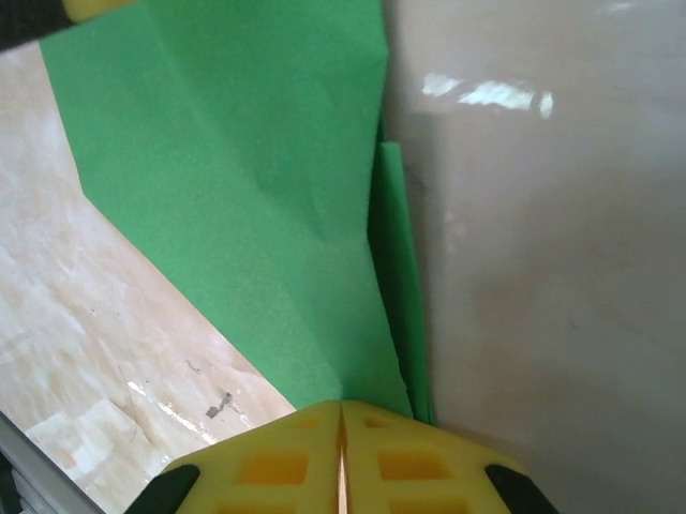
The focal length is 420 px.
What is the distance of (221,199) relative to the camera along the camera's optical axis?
0.090 metres

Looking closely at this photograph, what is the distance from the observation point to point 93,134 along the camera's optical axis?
10.9 centimetres

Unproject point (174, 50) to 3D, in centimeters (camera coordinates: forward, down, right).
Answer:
(8.2, -4.1, -3.3)

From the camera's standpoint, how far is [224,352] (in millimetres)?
109

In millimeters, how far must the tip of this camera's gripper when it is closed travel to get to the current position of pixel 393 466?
24

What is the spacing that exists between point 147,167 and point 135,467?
0.126 metres

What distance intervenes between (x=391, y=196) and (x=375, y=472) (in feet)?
0.138

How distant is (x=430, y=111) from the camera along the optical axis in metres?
0.062

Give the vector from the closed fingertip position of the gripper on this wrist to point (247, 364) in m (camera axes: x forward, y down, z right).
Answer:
(0.012, -0.009, -0.025)

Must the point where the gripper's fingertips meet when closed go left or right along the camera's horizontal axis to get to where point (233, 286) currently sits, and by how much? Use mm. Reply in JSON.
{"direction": "left", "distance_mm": 26}

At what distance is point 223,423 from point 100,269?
6.2 centimetres

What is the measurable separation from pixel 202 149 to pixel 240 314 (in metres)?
0.038

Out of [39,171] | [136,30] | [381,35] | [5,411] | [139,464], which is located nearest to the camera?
[381,35]

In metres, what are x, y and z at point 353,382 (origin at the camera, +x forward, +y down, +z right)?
(0.087, 0.025, 0.002)

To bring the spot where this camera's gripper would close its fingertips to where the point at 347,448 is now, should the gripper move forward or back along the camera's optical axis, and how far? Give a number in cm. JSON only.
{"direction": "back", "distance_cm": 2.3}

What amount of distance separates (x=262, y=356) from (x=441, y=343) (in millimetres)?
47

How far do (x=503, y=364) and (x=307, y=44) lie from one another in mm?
60

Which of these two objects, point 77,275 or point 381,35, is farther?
point 77,275

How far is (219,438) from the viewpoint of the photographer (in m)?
0.123

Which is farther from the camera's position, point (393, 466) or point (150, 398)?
point (150, 398)

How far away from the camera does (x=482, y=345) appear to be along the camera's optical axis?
0.224 ft

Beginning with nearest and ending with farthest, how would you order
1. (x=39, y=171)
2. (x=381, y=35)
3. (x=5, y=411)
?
(x=381, y=35) < (x=39, y=171) < (x=5, y=411)

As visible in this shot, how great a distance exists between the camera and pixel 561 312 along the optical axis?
0.197 feet

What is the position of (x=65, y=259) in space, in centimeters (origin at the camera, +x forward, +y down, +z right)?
(14.2, -0.1, -9.4)

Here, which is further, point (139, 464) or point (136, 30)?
point (139, 464)

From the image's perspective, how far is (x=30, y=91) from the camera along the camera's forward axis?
0.396 feet

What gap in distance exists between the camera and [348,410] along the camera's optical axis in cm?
8.3
